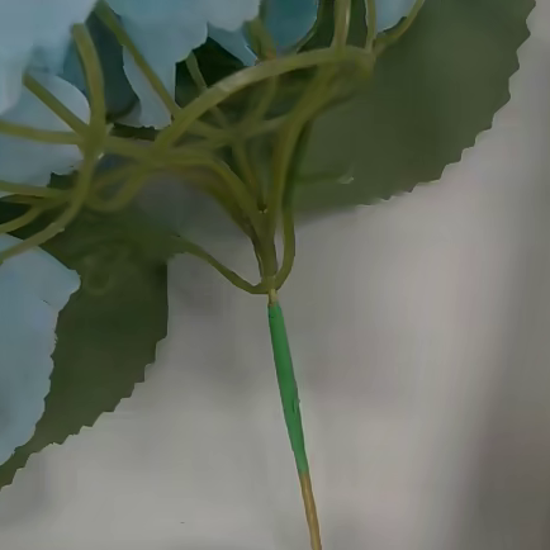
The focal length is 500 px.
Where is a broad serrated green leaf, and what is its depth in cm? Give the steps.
Location: (422, 105)
Opposite edges: (391, 47), (491, 124)
Size in the image = √((491 − 391)² + (124 − 47)²) = 126 px
Actual size ≈ 3.2 cm
Distance = focal length × actual size / size in the image = 500 × 3.2 / 126 = 12.7 cm
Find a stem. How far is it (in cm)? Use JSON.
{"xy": [280, 345], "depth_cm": 12.5}
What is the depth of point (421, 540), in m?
0.147
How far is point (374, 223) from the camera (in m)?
0.131
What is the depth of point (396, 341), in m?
0.136
